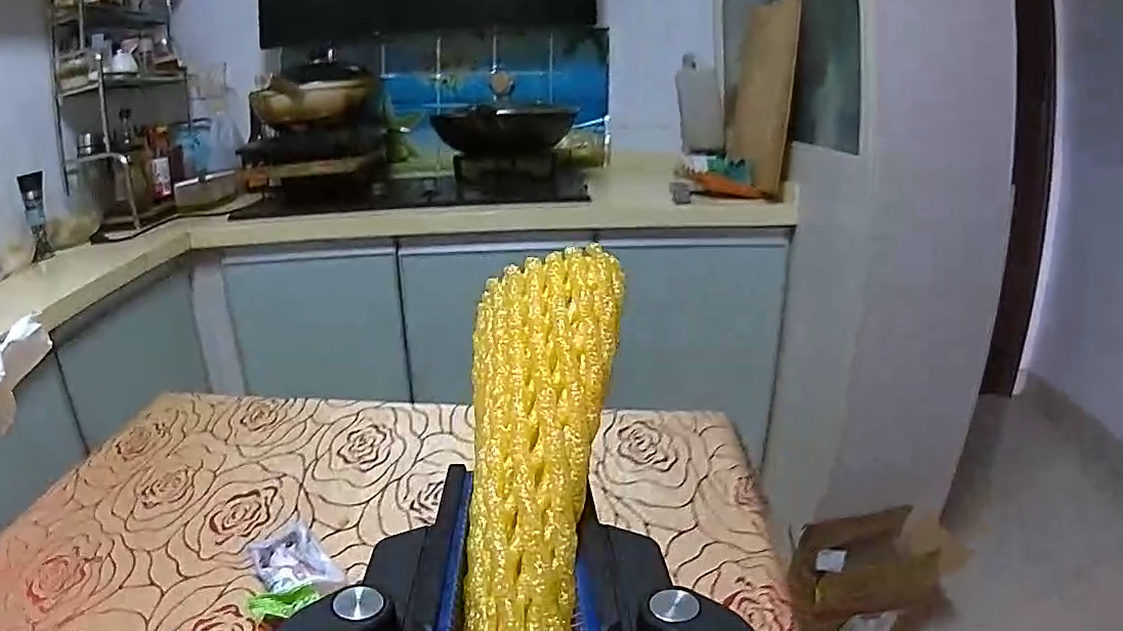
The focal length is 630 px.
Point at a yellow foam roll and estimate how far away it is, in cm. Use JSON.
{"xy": [547, 323], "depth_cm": 11.5}
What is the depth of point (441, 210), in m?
1.162
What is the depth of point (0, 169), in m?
0.942
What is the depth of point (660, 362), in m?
1.220
